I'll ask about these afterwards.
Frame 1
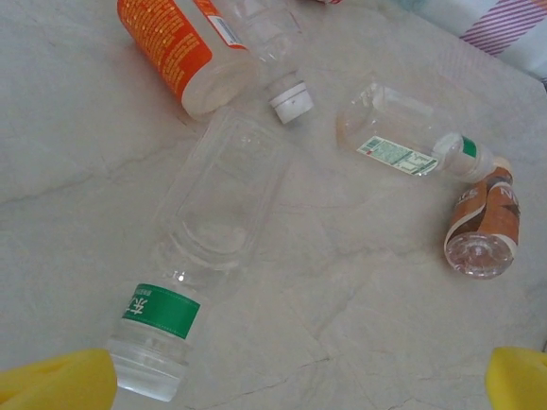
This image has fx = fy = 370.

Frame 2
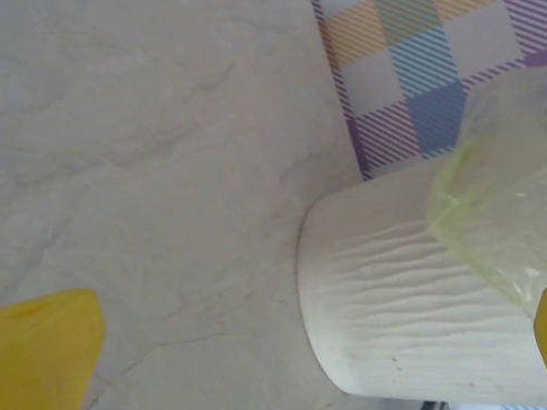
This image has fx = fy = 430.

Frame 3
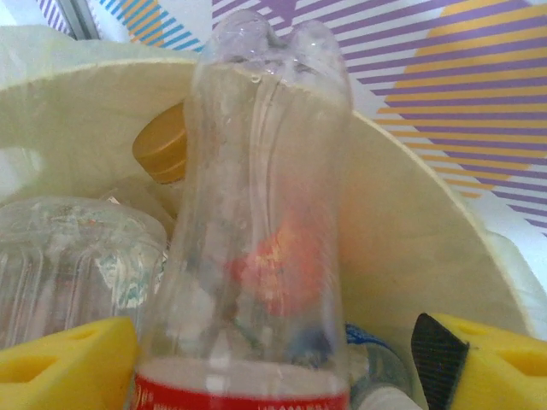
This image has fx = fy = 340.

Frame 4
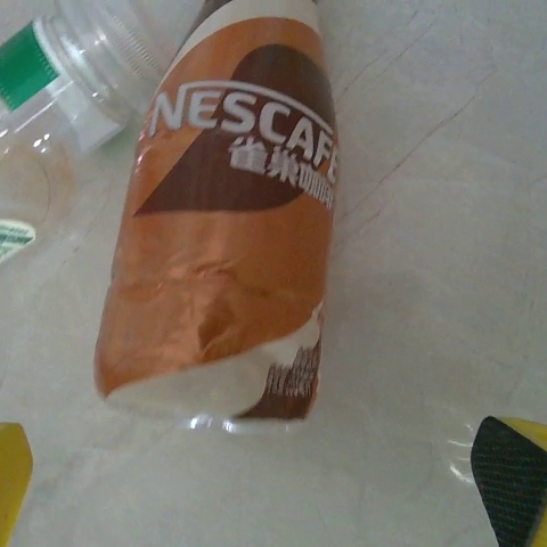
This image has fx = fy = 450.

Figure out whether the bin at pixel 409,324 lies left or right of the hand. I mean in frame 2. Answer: Right
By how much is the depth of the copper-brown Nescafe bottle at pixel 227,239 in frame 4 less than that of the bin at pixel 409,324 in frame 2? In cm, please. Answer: 25.9 centimeters
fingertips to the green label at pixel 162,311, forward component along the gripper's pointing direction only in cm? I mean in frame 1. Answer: 7.5 centimeters
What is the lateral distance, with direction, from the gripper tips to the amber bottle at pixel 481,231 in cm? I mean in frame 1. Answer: 15.4 centimeters right
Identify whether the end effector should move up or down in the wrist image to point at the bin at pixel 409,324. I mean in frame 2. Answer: Down
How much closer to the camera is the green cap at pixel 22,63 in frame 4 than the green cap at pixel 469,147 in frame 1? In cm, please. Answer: 22.8 centimeters
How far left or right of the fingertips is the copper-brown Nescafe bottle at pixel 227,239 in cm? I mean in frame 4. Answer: 0.5 centimeters left
